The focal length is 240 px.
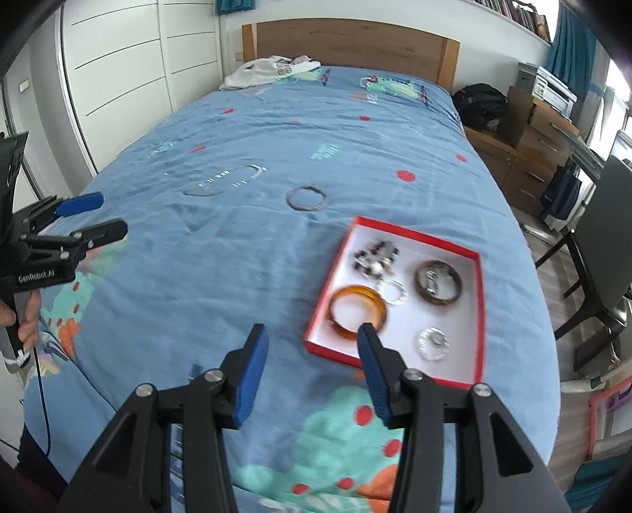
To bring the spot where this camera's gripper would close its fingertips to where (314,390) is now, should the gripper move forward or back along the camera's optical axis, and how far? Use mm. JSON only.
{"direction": "forward", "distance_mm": 108}

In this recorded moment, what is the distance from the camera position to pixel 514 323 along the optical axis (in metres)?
0.267

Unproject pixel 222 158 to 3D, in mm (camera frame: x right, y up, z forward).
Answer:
(-221, 263, 525)

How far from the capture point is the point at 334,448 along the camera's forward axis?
0.643ft

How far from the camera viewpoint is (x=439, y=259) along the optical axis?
341 mm

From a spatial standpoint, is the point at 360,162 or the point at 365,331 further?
the point at 360,162

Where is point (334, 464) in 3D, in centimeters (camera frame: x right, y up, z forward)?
(2.2, -20.3, 18.6)

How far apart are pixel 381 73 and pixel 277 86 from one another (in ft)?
2.030

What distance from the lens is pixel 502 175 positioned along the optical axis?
1185mm

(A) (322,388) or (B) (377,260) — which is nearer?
(A) (322,388)

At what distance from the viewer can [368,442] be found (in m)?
0.197

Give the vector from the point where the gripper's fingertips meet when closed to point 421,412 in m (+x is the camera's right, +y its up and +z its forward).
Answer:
(0.031, -0.007, -0.072)

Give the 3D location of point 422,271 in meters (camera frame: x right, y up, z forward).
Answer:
(0.160, -0.008, 0.326)

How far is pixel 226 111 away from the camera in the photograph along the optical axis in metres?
0.790

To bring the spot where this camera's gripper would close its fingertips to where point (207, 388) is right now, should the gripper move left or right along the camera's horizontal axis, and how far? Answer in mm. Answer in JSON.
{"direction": "left", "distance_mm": 35}

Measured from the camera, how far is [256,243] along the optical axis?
35.7 centimetres

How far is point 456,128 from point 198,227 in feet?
3.793

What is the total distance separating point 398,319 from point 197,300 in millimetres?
265

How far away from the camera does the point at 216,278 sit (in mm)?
321

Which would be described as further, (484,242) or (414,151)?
(414,151)

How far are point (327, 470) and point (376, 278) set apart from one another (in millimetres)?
252

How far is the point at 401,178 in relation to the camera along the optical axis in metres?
0.485

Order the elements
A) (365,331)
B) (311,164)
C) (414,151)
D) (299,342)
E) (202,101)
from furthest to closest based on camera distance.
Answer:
(202,101), (414,151), (311,164), (299,342), (365,331)

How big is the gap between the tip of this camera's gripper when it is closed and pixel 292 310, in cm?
16.3

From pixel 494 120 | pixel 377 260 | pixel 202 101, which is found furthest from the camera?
pixel 494 120

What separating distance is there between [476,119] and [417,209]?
4.333ft

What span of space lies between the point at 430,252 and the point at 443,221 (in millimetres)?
98
